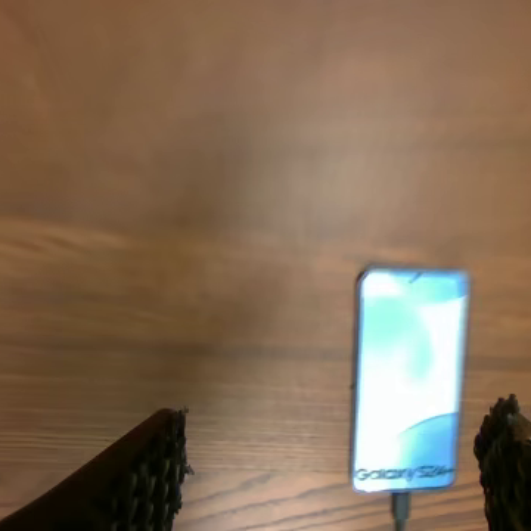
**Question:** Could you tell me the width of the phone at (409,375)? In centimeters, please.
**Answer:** About 7.6 cm

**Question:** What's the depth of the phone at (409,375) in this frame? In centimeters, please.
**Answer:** About 33.2 cm

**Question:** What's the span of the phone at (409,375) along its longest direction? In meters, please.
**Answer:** About 0.157 m

